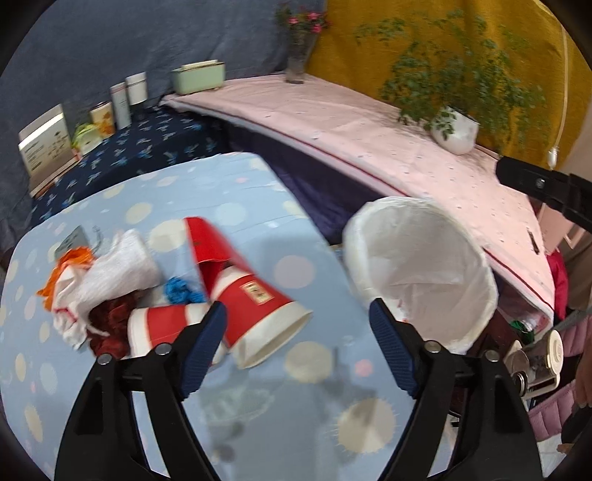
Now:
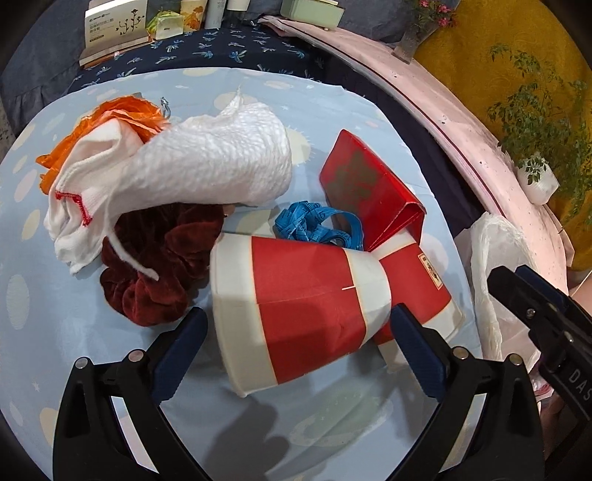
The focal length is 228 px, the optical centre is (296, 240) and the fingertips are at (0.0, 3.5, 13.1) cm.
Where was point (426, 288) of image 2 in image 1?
[249, 307]
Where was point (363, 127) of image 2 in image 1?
[232, 189]
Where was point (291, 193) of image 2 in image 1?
[174, 270]
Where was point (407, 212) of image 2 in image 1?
[213, 266]
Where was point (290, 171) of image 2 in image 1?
[155, 264]
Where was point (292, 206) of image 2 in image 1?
[168, 281]
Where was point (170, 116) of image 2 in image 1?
[102, 240]
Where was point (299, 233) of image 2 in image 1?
[172, 296]
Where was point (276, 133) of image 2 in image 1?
[136, 249]
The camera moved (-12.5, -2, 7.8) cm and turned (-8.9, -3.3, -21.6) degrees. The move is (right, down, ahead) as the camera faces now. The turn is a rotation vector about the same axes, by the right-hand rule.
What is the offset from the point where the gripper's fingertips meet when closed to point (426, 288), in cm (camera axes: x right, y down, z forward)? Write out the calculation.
Match in image 1: (249, 307)
Lens distortion: too large to triangulate
Depth ≈ 12.3 cm
Right of the camera ≈ 8.1 cm
Down from the camera ≈ 3.0 cm
From the fingertips = (right, down, depth) − fingertips = (8.1, 3.0, 12.3) − (0.0, 3.5, 13.1) = (8.1, -0.5, -0.8) cm
Would the fingertips close on that exact spot? no
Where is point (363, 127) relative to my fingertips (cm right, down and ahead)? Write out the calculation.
Match in image 1: (232, 189)
Lens distortion: too large to triangulate
Depth ≈ 26.8 cm
Right of the camera ≈ 9.0 cm
Down from the camera ≈ -15.0 cm
From the fingertips = (right, down, depth) − fingertips = (9.0, -15.0, 26.8) − (0.0, 3.5, 13.1) = (9.0, -18.5, 13.7) cm
Would the fingertips close on that exact spot? no
